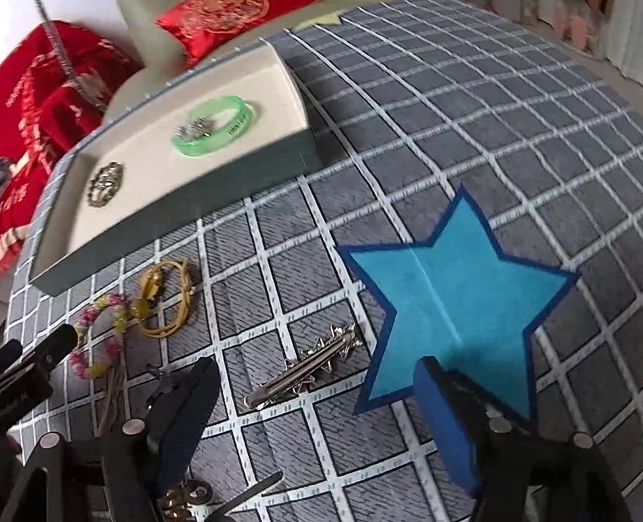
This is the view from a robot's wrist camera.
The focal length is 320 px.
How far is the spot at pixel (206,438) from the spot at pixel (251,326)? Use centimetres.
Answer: 6.7cm
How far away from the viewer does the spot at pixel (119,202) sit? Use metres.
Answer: 0.258m
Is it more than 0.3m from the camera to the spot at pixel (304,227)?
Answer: no
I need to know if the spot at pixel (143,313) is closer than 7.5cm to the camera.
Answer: no
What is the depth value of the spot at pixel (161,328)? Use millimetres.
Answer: 177mm
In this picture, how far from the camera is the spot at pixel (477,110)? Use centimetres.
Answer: 20.6cm
